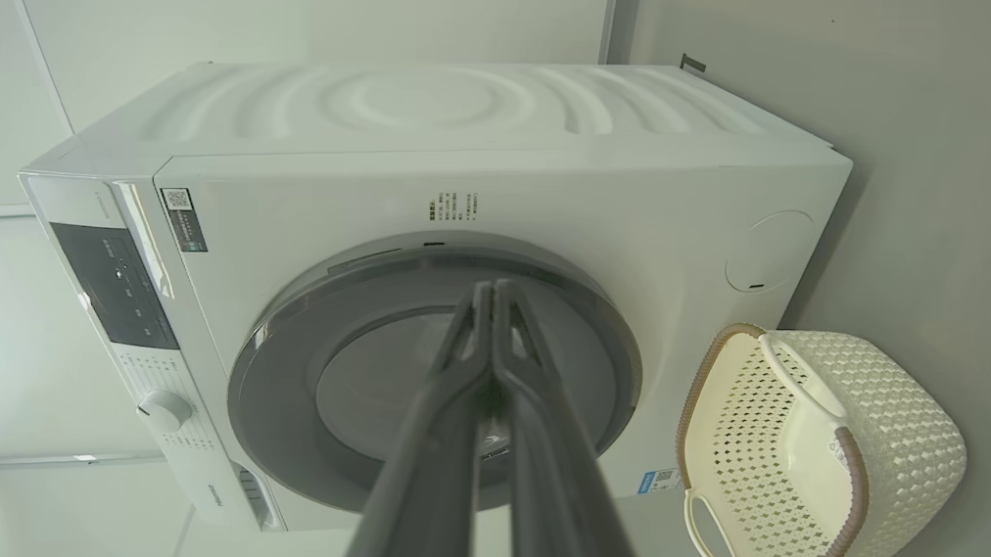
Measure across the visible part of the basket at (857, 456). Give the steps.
Physical size ~ 30.7 cm
Opposite edges: (679, 456), (965, 456)
Apparent size = 965 - 679 = 286 px
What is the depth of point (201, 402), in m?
0.526
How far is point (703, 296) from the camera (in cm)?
55.8
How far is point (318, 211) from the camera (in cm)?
42.8
